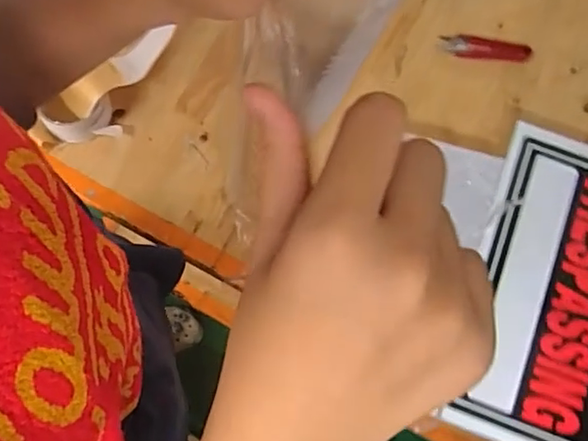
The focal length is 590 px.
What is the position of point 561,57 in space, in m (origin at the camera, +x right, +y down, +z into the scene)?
(0.345, -0.212, 0.799)

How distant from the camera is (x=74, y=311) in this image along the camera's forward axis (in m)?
0.243

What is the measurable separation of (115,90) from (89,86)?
0.105 feet

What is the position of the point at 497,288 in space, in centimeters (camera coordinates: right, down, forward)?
(22.0, 7.5, 65.6)

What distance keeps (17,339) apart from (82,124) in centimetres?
49.4

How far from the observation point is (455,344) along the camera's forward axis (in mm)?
175

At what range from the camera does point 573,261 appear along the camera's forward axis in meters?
0.680

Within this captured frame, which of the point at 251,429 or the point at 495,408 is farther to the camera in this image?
the point at 495,408

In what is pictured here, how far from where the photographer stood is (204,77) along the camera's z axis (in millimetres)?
735

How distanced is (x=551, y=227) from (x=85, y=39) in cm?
57.0

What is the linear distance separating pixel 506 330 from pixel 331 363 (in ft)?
1.721

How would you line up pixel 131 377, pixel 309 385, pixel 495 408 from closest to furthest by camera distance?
pixel 309 385 → pixel 131 377 → pixel 495 408

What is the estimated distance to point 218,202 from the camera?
69.2 cm

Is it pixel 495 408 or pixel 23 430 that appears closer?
pixel 23 430

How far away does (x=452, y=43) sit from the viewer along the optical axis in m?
0.787

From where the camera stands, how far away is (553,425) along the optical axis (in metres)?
0.632

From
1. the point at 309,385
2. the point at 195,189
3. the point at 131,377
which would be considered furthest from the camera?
the point at 195,189

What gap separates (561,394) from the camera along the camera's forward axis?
642mm

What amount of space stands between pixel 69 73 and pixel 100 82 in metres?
0.393

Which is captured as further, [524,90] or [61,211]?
[524,90]

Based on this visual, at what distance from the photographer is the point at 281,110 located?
7.77 inches

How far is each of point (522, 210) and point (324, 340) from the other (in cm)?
57.3

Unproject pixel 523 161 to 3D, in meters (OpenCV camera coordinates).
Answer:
(0.264, -0.068, 0.707)
